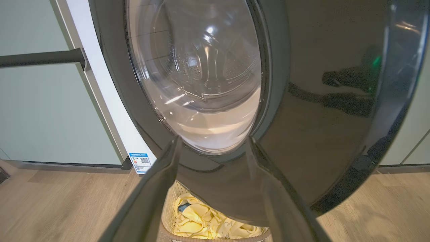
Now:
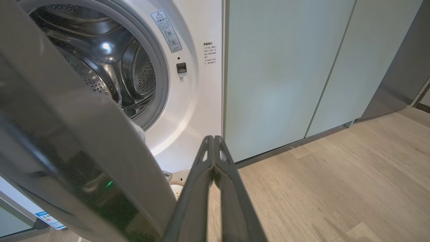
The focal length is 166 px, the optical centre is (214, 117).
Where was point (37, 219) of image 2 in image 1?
[126, 159]
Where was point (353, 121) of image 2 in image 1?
out of view
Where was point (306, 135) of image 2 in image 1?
[403, 163]
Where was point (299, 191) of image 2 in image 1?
[381, 221]
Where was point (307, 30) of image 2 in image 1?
out of view
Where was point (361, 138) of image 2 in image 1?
out of view
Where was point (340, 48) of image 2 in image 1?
out of view
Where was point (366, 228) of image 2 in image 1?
out of view
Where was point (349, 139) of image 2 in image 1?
out of view
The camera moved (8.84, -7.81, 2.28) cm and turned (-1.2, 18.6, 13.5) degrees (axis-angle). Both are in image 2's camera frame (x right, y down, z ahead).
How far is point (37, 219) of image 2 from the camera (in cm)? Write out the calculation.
Same point in image 1: (126, 159)
Lens distortion: too large to triangulate
Depth by eye ≈ 48.9 cm
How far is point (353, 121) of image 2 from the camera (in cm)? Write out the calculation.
Same point in image 1: out of view, so can't triangulate
Depth by eye ≈ 93.4 cm
